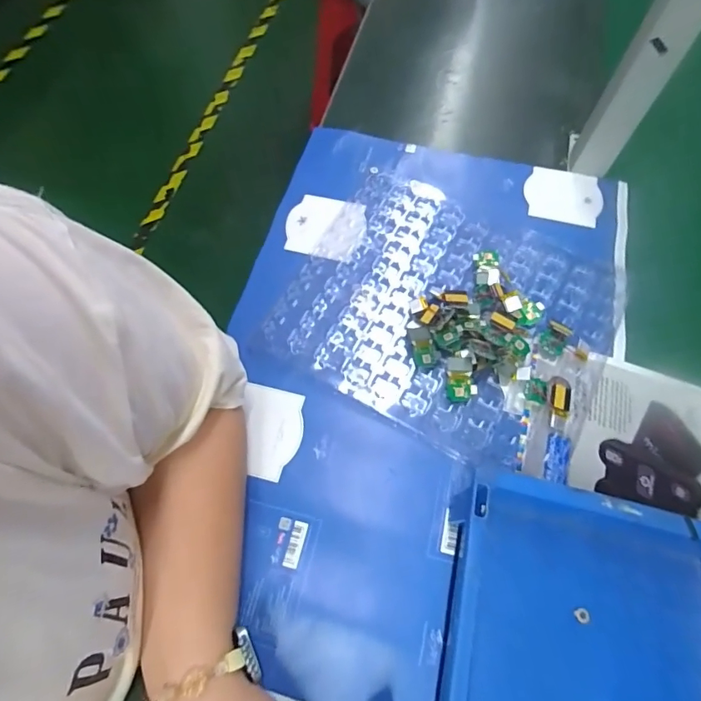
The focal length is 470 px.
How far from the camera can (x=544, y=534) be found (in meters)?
0.375

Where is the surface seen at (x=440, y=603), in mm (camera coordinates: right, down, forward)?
(67, 187, 347)

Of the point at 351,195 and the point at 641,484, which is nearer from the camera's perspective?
the point at 641,484

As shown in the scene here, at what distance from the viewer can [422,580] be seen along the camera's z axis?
35.3 cm

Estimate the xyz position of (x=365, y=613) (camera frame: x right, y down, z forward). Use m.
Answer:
(0.011, 0.195, 0.346)

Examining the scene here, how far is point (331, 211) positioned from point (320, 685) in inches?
16.57

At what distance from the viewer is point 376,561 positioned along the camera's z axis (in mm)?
362

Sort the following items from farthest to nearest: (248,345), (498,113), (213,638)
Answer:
1. (498,113)
2. (248,345)
3. (213,638)

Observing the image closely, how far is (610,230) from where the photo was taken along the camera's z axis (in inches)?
19.62

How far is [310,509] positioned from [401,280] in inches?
9.18

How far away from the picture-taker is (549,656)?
14.01 inches

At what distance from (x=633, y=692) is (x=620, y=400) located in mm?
222

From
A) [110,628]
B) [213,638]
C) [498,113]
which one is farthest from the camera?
[498,113]

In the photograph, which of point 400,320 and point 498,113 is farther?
point 498,113

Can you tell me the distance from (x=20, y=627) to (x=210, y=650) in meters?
0.117

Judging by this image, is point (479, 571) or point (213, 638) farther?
point (479, 571)

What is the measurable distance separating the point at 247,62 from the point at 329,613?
2037 millimetres

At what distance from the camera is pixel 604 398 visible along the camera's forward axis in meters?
0.420

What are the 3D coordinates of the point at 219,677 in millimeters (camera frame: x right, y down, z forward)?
(-77, 191, 274)

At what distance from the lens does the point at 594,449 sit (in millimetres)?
399

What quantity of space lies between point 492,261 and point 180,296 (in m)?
0.305

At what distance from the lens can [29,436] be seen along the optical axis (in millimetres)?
188

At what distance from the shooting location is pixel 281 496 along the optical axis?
0.383m
